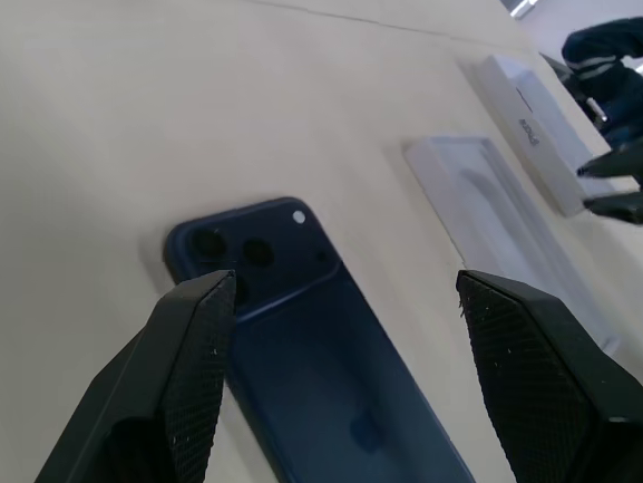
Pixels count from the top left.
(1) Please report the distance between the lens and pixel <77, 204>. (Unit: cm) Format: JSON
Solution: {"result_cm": 15.2}
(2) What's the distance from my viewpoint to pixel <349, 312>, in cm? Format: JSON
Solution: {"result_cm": 19.3}
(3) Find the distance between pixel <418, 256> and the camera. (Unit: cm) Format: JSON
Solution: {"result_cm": 25.2}
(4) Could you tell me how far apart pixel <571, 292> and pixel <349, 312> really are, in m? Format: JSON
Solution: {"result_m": 0.228}
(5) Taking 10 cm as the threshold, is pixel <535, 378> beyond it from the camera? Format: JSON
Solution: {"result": false}
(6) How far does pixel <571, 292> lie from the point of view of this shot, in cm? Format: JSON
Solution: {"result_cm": 33.6}
